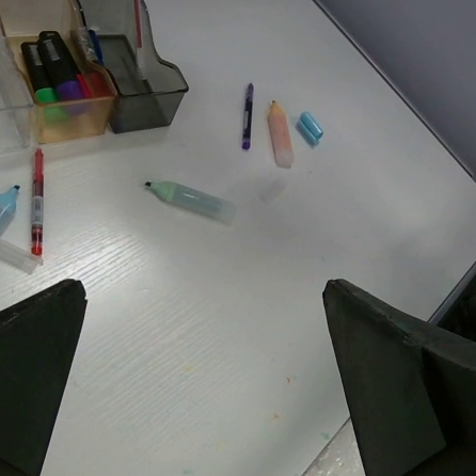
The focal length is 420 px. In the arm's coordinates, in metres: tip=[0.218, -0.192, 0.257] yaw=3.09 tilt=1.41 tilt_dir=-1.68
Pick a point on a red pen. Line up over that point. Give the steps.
Red pen: pixel (37, 187)
Where the gripper would land: (114, 396)
Gap right in the picture: about -0.097 m
Gap up in the picture: about 0.182 m
Picture right, in the arm's axes = (cos(yaw), sin(yaw)) = (cos(3.09), sin(3.09)) = (-0.999, 0.052)
Picture up, in the arm's axes = (-sin(yaw), cos(yaw)) = (-0.052, -0.999)
Move = gap right * picture right + gap up * picture up = -0.097 * (-0.999, 0.052) + 0.182 * (-0.052, -0.999) = (0.087, -0.187) m
Target = tip + move = (0.218, -0.192) + (0.087, -0.187) = (0.305, -0.379) m
Length of the move = sqrt(0.087^2 + (-0.187)^2) = 0.206 m
Lined up before moving (within 0.02 m)? 0.206 >= 0.02, so no
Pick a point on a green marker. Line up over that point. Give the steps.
Green marker: pixel (175, 193)
Where the gripper would land: (114, 396)
Gap right in the picture: about 0.038 m
Gap up in the picture: about 0.205 m
Picture right, in the arm's axes = (cos(yaw), sin(yaw)) = (cos(3.09), sin(3.09)) = (-0.999, 0.052)
Picture up, in the arm's axes = (-sin(yaw), cos(yaw)) = (-0.052, -0.999)
Move = gap right * picture right + gap up * picture up = 0.038 * (-0.999, 0.052) + 0.205 * (-0.052, -0.999) = (-0.049, -0.203) m
Target = tip + move = (0.218, -0.192) + (-0.049, -0.203) = (0.169, -0.395) m
Length of the move = sqrt((-0.049)^2 + (-0.203)^2) = 0.209 m
Lined up before moving (within 0.02 m)? 0.209 >= 0.02, so no
